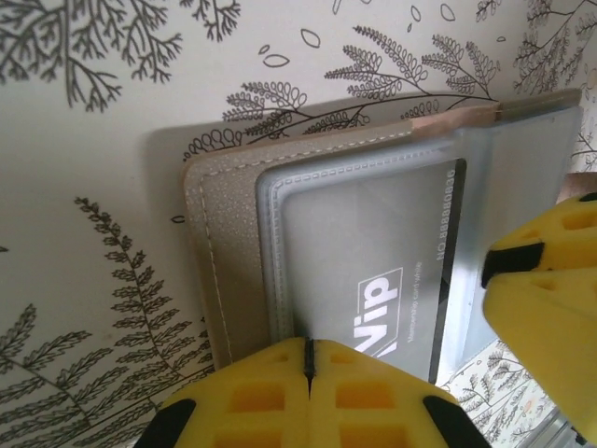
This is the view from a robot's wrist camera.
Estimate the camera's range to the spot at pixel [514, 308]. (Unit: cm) About 9.4 cm from the camera.
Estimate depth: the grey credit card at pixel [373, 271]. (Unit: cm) Approximately 9.9 cm.
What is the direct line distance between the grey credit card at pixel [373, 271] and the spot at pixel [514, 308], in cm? The distance is about 3.8 cm.
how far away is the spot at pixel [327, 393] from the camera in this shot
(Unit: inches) Somewhere near 2.5 in.
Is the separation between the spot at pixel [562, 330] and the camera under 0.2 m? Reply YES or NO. YES.
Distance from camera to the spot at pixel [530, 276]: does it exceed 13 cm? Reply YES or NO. NO.
